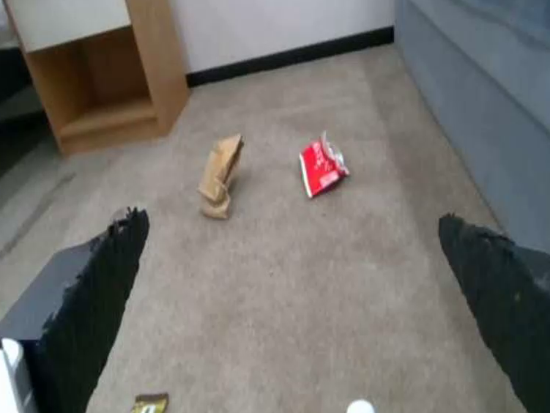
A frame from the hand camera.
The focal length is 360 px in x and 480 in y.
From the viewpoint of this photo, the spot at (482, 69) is 23.1 inches away.
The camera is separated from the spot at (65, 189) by 42.2 inches.
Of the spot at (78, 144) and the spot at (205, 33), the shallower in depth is the spot at (78, 144).
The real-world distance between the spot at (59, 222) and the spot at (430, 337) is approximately 36.0 inches.
